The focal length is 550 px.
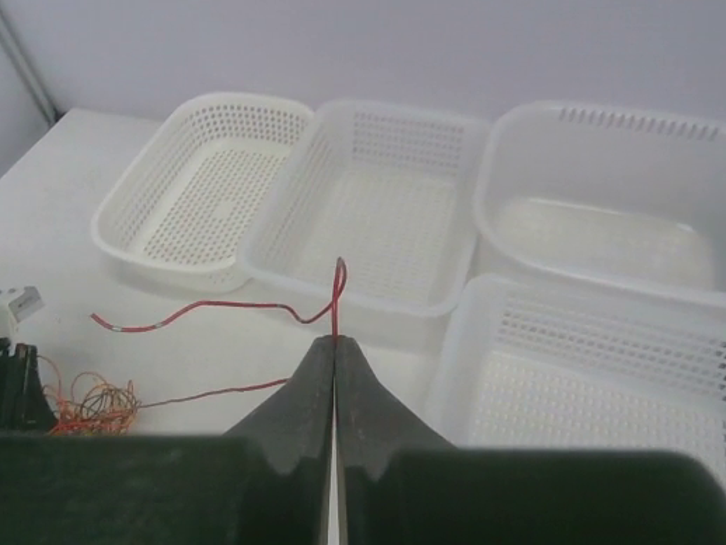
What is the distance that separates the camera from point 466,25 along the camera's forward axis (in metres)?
0.701

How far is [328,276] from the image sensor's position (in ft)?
2.431

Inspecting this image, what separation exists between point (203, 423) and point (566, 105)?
1.980ft

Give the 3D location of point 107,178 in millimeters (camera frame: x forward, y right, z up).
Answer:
(892, -427, 157)

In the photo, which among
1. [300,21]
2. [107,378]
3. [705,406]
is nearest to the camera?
[705,406]

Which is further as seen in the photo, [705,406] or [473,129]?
[473,129]

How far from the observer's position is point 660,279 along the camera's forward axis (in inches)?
28.61

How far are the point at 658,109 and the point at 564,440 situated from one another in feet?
1.422

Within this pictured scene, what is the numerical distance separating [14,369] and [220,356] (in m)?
0.231

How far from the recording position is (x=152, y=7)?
0.811 meters

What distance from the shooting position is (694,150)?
28.02 inches

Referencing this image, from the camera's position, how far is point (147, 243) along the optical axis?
79.2 centimetres

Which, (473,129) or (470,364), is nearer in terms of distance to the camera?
(470,364)

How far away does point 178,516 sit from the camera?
0.030 m

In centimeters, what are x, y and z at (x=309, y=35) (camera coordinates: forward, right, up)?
(77.4, -7.7, 33.4)

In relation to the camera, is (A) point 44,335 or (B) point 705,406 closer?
(B) point 705,406

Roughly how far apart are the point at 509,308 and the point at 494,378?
0.084 m

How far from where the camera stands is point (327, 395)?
9.7cm

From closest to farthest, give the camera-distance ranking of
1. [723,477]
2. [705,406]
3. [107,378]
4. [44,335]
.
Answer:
[723,477] → [705,406] → [107,378] → [44,335]

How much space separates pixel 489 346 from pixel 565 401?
10.1 cm

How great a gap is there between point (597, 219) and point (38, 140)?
1.022m

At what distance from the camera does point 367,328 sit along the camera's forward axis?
2.212 feet

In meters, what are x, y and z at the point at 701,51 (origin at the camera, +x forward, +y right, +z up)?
(0.647, 0.387, 0.253)
